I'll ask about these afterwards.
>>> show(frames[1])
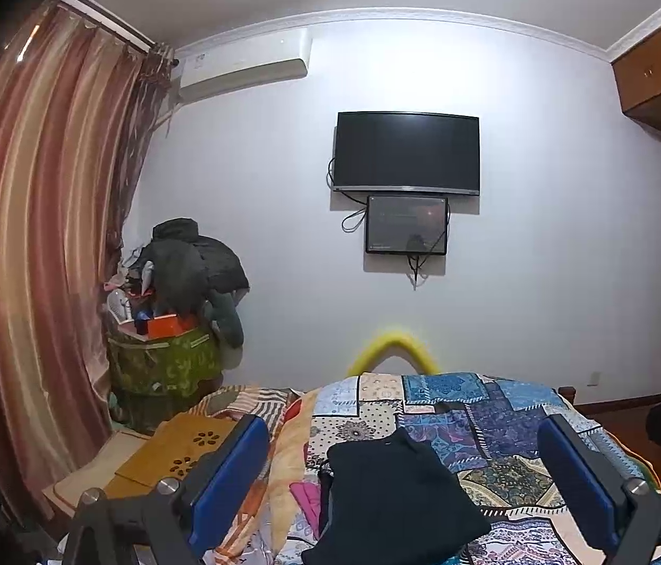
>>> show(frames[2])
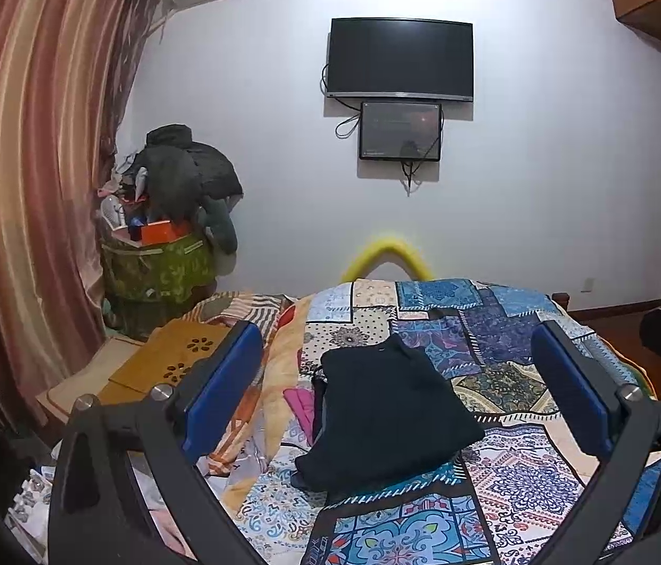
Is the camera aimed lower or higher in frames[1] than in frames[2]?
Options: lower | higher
higher
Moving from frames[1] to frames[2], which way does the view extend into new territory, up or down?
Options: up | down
down
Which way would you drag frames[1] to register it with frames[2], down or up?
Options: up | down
up
